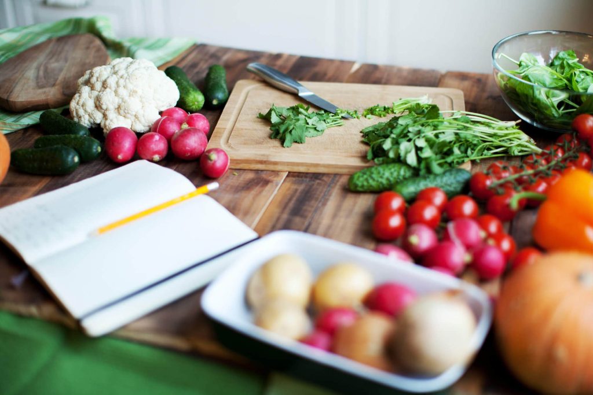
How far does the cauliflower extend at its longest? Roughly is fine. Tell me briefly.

Best guess, 144 millimeters.

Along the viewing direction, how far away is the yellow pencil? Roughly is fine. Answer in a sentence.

I'd estimate 956 millimeters.

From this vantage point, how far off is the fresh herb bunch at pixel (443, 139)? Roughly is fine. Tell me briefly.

Roughly 1023 millimeters.

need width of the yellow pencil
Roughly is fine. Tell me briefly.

Just about 6 millimeters.

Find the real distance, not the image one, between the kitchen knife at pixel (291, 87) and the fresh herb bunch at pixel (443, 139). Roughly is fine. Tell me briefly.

286 millimeters

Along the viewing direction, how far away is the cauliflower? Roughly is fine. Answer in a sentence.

It's roughly 1122 millimeters from the lens.

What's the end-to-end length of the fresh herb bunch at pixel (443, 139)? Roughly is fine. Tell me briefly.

around 206 millimeters

